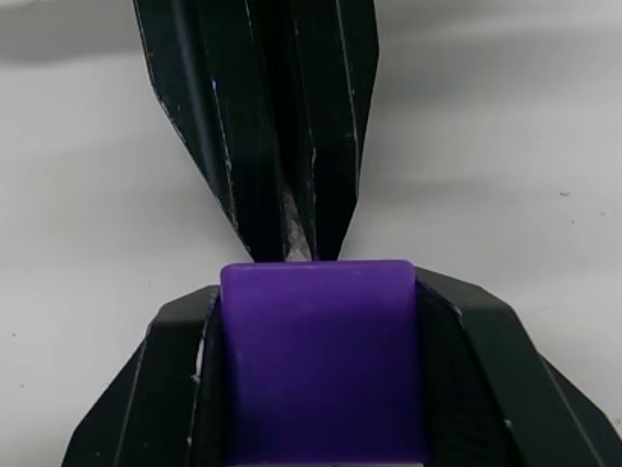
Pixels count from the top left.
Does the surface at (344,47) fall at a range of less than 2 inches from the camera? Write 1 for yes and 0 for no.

0

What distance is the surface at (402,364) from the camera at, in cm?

8.1 centimetres or so.

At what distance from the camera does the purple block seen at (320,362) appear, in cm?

Maybe 8.1 centimetres.

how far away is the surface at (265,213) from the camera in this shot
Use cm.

It's about 9.1 centimetres away.

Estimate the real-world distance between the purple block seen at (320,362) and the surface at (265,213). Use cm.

Around 2.5 centimetres.

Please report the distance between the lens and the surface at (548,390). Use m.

Somewhere near 0.065 metres.

